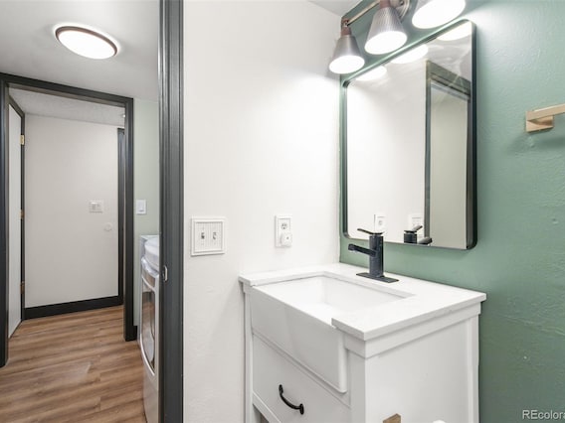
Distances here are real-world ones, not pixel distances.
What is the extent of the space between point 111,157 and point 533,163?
368 centimetres

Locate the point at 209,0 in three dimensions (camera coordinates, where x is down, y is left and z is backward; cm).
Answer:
(-80, 28, -108)

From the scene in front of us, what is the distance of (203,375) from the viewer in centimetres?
107

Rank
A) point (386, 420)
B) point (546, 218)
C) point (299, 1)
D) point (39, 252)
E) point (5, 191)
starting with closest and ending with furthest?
point (386, 420), point (546, 218), point (299, 1), point (5, 191), point (39, 252)

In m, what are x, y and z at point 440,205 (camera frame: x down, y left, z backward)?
(-0.02, -0.57, -1.08)

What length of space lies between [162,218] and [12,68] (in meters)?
2.04

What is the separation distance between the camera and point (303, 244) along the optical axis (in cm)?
133

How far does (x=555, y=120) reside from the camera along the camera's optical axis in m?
0.81

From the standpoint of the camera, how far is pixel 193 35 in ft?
3.44

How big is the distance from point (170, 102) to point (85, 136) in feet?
9.38

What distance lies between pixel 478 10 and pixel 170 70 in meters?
1.04

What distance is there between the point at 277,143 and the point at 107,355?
7.21ft

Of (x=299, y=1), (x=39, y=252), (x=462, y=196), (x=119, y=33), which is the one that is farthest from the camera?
(x=39, y=252)

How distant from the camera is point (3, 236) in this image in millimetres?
2016

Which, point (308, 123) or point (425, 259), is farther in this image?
point (308, 123)

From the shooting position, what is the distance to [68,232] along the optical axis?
3.10m

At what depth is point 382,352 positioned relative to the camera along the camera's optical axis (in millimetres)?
687

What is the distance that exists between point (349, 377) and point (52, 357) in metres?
2.55

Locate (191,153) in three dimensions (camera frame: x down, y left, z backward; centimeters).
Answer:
(-21, 34, -105)

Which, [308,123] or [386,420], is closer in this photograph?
[386,420]

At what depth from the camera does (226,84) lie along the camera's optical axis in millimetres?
1123

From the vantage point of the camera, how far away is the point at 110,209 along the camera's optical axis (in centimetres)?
331

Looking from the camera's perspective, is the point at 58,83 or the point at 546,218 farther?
the point at 58,83
